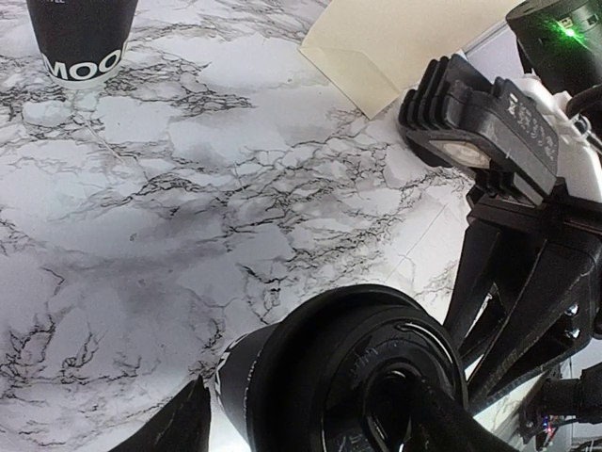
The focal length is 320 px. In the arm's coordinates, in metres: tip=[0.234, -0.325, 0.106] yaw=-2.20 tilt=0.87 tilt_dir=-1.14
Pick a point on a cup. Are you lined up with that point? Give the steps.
Cup: pixel (82, 35)
Spot straight below the gripper: (310, 397)
Gap right in the image ≈ -0.121 m
Gap up in the image ≈ 0.173 m
Image right, in the arm's axes = (cos(yaw), sin(yaw)) = (cos(-2.20), sin(-2.20)) = (-0.589, -0.808)
Image up, in the arm's axes = (-sin(yaw), cos(yaw)) = (0.808, -0.589)
Move = gap right × image right + gap up × image up = -0.121 × (-0.589, -0.808) + 0.173 × (0.808, -0.589) = (0.211, -0.004) m
Goal = tip + move = (0.234, -0.325) + (0.211, -0.004) = (0.445, -0.329) m
Length of the move = √(0.211² + (-0.004)²) = 0.211 m
Lined up (within 0.02 m)? 0.211 ≥ 0.02, so no
